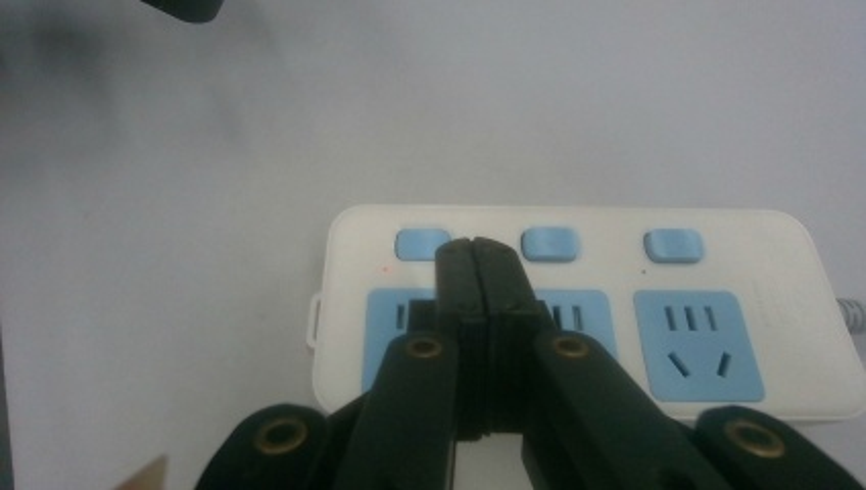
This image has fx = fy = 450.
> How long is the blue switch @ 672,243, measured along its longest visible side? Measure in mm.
19 mm
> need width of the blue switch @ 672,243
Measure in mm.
11 mm
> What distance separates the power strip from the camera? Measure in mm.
143 mm
